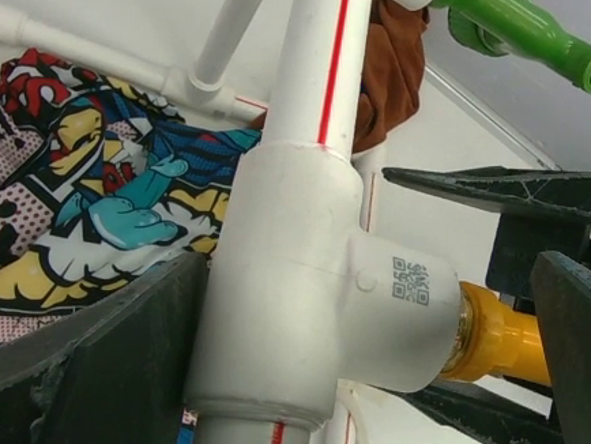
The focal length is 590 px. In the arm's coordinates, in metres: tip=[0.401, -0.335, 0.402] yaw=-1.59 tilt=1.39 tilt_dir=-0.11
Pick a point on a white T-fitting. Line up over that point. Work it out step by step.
White T-fitting: at (294, 266)
Where the gripper would land: (369, 258)
Error right in the picture ≈ -0.022 m
Error up in the picture ≈ -0.008 m
Picture right, in the arm's axes = (cos(yaw), sin(yaw)) = (cos(-1.59), sin(-1.59)) = (-0.019, -1.000)
Picture up, in the arm's axes = (-sin(yaw), cos(yaw)) = (1.000, -0.019)
Move = error right · picture right + error up · picture up = -0.022 · (-0.019, -1.000) + (-0.008) · (1.000, -0.019) = (-0.008, 0.022) m
New position = tip + move = (0.401, -0.335) + (-0.008, 0.022) = (0.393, -0.313) m
Distance to move = √((-0.008)² + 0.022²) = 0.023 m
Lined up before the move (within 0.02 m)? 0.023 ≥ 0.02, so no
